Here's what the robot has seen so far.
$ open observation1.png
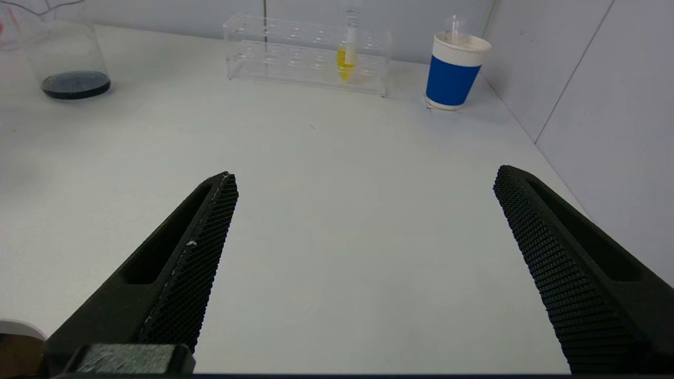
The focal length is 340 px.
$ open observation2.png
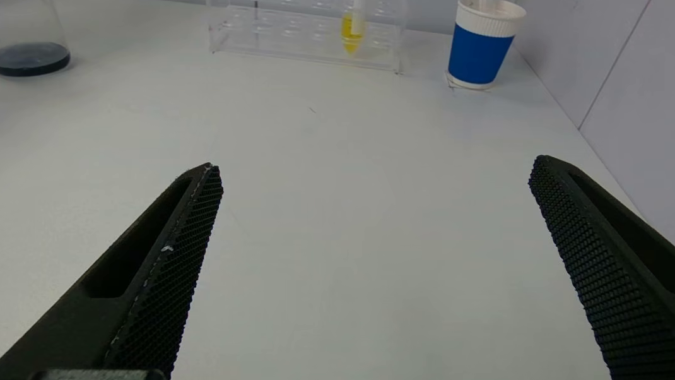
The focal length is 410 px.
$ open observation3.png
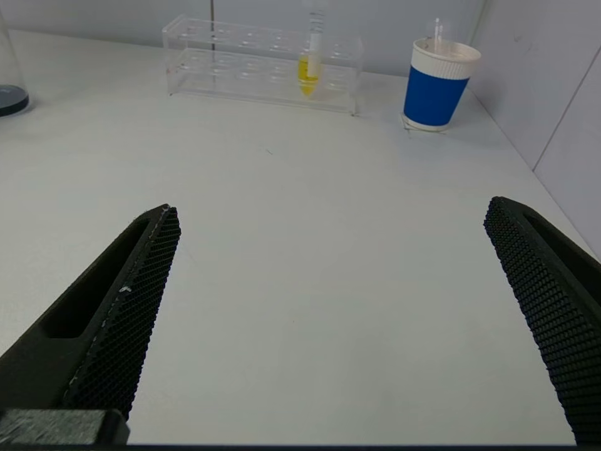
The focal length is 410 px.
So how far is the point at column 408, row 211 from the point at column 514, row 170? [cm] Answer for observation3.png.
16.8 centimeters.
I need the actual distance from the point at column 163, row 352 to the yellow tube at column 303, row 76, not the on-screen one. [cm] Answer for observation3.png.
38.2 centimeters.
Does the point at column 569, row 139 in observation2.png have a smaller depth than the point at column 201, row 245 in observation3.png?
No.
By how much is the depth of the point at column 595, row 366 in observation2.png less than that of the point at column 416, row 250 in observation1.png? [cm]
5.5 centimeters.
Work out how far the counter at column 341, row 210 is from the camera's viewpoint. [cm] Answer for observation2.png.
31.2 centimeters.
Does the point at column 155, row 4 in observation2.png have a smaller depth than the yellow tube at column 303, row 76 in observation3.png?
No.
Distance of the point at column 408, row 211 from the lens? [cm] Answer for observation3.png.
36.8 centimeters.
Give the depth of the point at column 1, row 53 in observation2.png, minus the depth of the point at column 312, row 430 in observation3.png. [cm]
19.4 centimeters.
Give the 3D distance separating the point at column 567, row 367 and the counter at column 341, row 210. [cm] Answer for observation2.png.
17.4 centimeters.
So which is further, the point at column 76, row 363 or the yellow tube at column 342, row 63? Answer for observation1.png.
The yellow tube at column 342, row 63.
